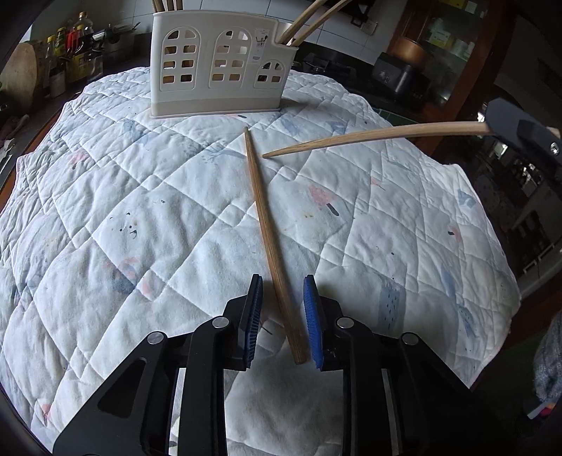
Pixel x=272, y=71 vs pixel x=401, y=320: is the first one nearer the camera? Answer yes or no.
no
Out of pixel x=386, y=103 and pixel x=449, y=210, which one is the farther away?
pixel x=386, y=103
What distance separates pixel x=248, y=324 from the camera?
roughly 0.077 m
If you measured from the camera, how much farther would pixel x=405, y=112 be than pixel x=446, y=293?
roughly 0.682 m
Can you estimate how far pixel x=446, y=293 is from pixel x=449, y=210?
roughly 0.162 m
need distance pixel x=386, y=103 to pixel x=272, y=71
roughly 0.798 m
